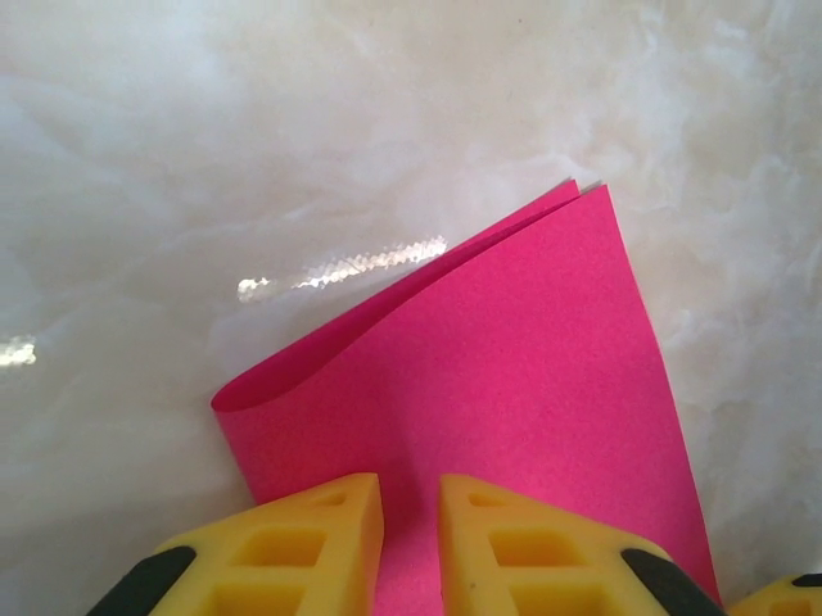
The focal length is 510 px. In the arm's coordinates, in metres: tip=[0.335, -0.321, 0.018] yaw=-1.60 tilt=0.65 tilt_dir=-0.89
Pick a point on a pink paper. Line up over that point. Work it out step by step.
Pink paper: at (504, 366)
Spot straight below the gripper: (398, 490)
Error right in the image ≈ 0.024 m
Error up in the image ≈ 0.023 m
Image right, in the arm's axes = (cos(yaw), sin(yaw)) = (cos(-1.60), sin(-1.60)) = (-0.029, -1.000)
Image up, in the arm's axes = (-sin(yaw), cos(yaw)) = (1.000, -0.029)
Move = error right × image right + error up × image up = 0.024 × (-0.029, -1.000) + 0.023 × (1.000, -0.029) = (0.022, -0.025) m
New position = tip + move = (0.335, -0.321) + (0.022, -0.025) = (0.357, -0.346) m
Distance to move = √(0.022² + (-0.025)²) = 0.033 m
Lined up before moving (within 0.02 m)? 0.033 ≥ 0.02, so no
